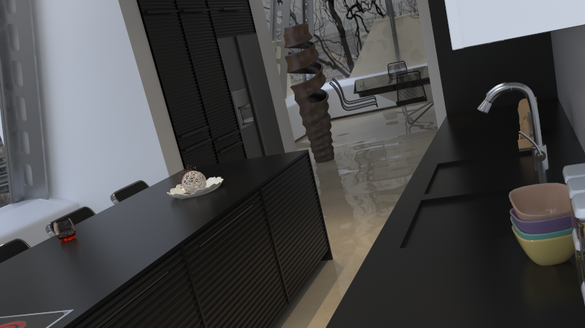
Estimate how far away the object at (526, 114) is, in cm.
353.1
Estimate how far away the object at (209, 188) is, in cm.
384.7
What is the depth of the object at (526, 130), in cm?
331.2
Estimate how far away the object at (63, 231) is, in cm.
329.3
